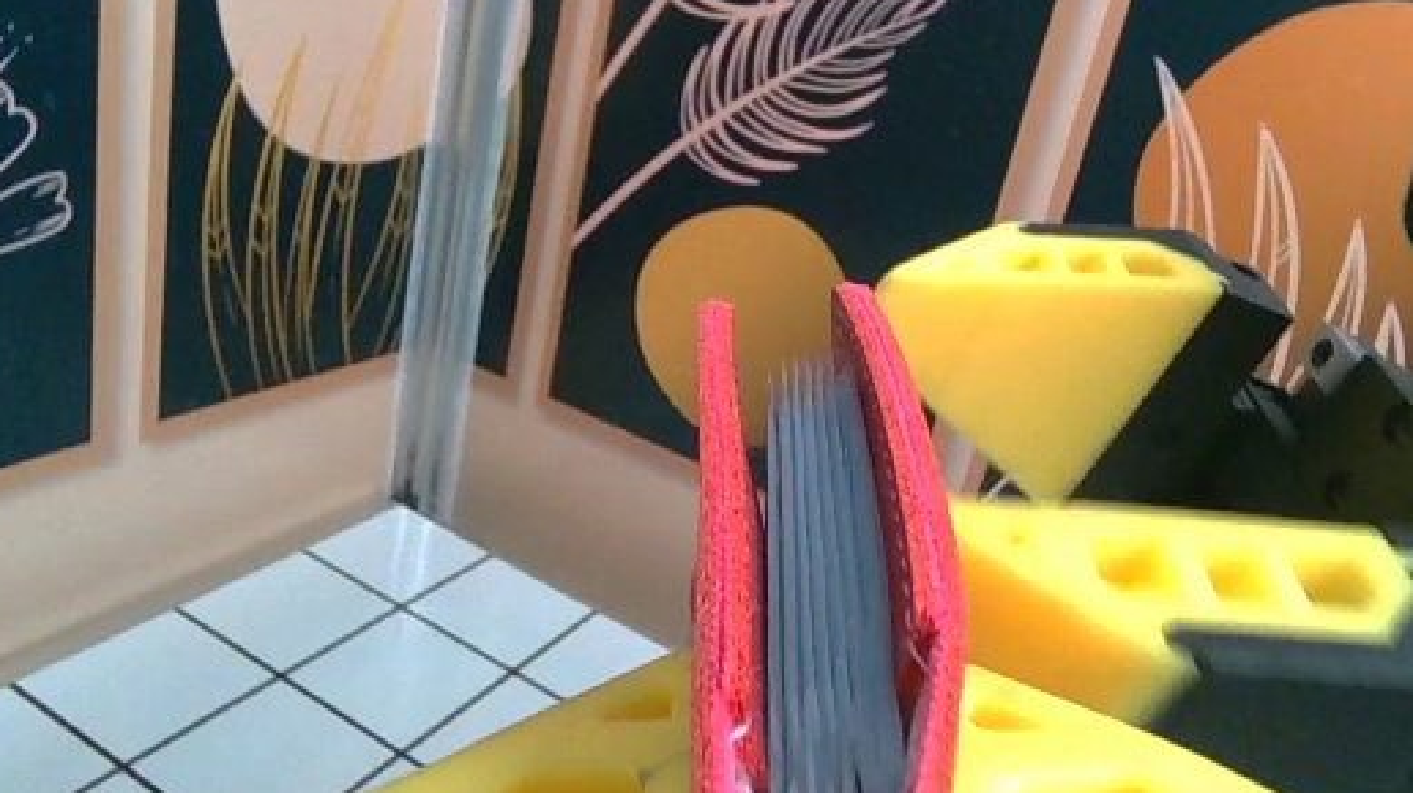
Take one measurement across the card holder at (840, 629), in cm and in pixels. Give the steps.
Physical size ≈ 1.7 cm
Endpoints: (694, 627), (962, 632)
Size in pixels = √((962 - 694)² + (632 - 627)²) = 268 px
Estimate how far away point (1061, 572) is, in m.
0.127
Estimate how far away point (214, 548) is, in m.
0.762
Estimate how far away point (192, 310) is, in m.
0.687
